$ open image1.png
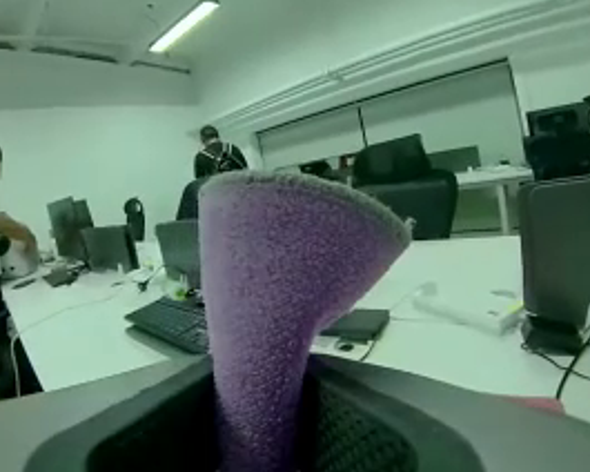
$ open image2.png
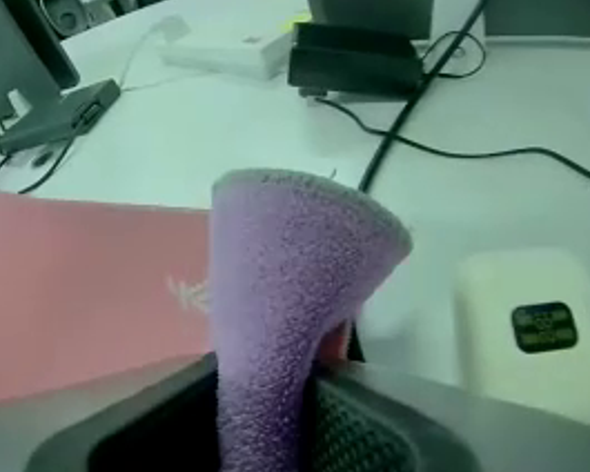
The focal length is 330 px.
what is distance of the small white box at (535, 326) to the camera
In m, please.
0.09
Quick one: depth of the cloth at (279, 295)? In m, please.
0.09
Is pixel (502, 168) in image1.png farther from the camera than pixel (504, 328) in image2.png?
yes
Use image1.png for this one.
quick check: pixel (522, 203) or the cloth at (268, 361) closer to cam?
cloth at (268, 361)
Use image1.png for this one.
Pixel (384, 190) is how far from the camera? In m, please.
1.39
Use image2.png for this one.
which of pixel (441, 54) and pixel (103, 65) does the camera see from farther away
pixel (103, 65)
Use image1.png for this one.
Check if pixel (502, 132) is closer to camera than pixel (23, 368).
no
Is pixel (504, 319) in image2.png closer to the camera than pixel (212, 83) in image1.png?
yes
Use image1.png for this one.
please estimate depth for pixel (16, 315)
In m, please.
1.10
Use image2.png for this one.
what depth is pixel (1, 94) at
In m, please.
0.42
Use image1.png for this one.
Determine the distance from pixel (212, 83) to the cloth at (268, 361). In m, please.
5.36
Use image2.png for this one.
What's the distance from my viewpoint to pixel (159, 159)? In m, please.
0.25
